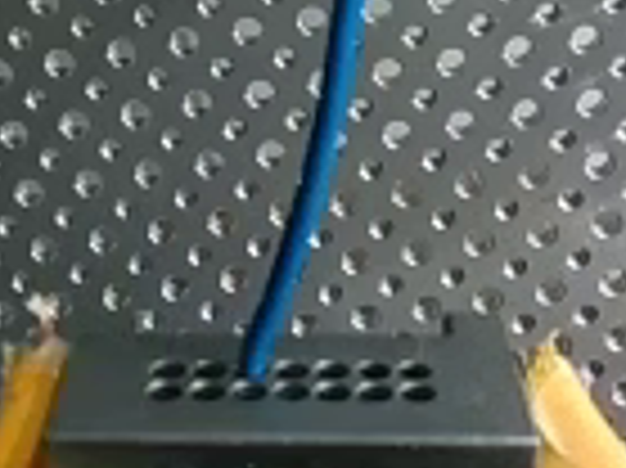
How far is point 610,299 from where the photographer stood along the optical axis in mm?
440

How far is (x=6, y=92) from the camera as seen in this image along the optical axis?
1.386 ft

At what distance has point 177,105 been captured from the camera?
0.422 metres

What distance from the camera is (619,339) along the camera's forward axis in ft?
1.475

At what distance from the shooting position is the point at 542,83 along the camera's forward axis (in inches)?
16.36

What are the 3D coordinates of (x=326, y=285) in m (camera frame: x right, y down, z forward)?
(0.004, 0.017, 0.442)

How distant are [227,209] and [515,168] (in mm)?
92

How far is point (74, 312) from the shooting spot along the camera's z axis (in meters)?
0.449

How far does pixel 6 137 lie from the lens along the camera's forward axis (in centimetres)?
43.0

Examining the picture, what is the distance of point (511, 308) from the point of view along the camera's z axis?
443mm

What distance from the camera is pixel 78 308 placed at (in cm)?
44.8

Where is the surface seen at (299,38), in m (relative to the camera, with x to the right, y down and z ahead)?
(-0.004, -0.060, 0.412)

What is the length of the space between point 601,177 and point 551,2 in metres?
0.058

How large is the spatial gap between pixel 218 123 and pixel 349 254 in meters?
0.061

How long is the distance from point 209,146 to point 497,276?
0.102 metres

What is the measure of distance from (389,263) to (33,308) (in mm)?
119

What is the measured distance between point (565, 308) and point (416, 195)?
0.061 meters

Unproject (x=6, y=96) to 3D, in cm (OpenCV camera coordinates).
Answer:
(-9.6, -4.3, 42.3)
